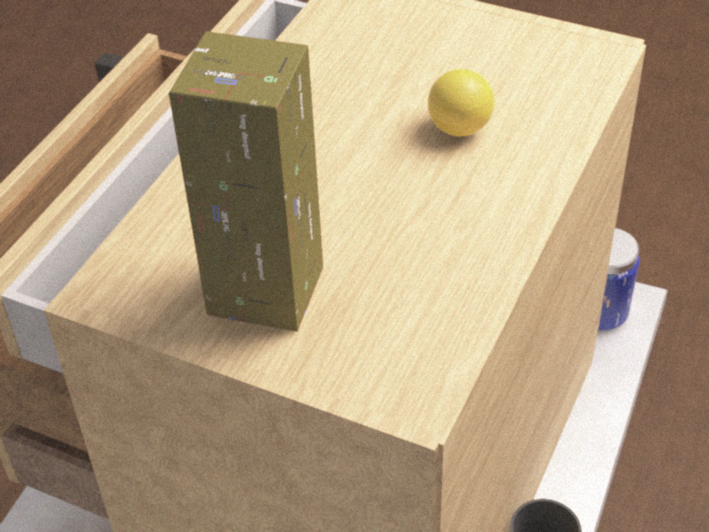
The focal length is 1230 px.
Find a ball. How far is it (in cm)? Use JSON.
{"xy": [461, 102], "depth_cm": 101.6}
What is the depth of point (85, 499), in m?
1.18
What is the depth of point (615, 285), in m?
1.44
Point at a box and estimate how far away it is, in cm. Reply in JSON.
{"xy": [251, 176], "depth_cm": 80.4}
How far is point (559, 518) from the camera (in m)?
1.23
